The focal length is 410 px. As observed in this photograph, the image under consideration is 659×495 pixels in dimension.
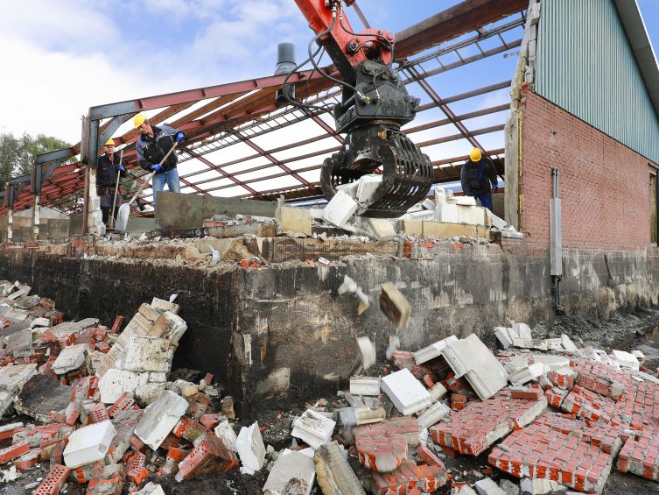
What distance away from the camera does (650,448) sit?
2.95 meters

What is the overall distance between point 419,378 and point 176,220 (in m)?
3.68

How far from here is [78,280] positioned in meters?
6.00

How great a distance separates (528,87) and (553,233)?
8.26 feet

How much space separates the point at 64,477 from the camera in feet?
8.12

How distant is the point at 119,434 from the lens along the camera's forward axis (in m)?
2.80

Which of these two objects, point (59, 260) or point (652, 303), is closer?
point (59, 260)

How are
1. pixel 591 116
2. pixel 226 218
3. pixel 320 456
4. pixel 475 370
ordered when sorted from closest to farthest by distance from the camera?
pixel 320 456
pixel 475 370
pixel 226 218
pixel 591 116

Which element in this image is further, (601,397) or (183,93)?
(183,93)

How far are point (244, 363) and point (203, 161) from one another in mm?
13804

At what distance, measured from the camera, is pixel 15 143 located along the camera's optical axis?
25.4 metres

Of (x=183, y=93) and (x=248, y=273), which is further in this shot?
(x=183, y=93)

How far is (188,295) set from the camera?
3645 mm

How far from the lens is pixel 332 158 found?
17.8 ft

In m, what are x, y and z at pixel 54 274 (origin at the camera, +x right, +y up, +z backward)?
(-4.70, -0.46, -7.00)

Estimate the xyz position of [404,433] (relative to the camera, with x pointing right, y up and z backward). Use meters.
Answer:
(0.53, -1.30, -2.83)

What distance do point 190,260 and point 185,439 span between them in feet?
5.25

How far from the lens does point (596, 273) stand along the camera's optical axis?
840cm

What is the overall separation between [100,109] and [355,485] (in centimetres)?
624

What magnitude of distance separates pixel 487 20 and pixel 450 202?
4351mm

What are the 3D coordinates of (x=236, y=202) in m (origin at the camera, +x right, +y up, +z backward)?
(-1.57, 0.76, -6.90)

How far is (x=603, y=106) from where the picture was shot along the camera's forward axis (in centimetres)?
937

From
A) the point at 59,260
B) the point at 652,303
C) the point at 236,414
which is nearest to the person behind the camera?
the point at 236,414
